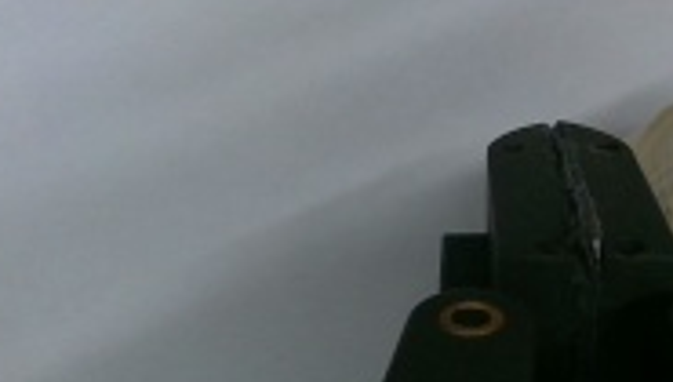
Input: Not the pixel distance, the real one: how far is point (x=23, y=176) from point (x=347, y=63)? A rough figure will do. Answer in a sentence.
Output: As the crow flies, point (x=23, y=176) to point (x=347, y=63) is 68 mm.
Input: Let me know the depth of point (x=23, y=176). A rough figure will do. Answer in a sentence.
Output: From where the picture was taken, point (x=23, y=176) is about 172 mm away.
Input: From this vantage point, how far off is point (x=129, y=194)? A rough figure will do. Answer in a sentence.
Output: The depth at point (x=129, y=194) is 167 mm.
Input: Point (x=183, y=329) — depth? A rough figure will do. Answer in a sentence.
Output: Point (x=183, y=329) is at a depth of 157 mm.
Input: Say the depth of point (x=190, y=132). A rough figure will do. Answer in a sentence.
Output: The distance from the camera to point (x=190, y=132) comes out to 169 mm.
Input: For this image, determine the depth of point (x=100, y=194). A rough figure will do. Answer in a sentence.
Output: Along the camera's viewing axis, point (x=100, y=194) is 168 mm out.
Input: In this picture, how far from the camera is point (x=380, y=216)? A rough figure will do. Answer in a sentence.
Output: The z-distance from the camera to point (x=380, y=216) is 156 mm.
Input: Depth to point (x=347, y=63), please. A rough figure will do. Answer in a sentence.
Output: Point (x=347, y=63) is at a depth of 167 mm.
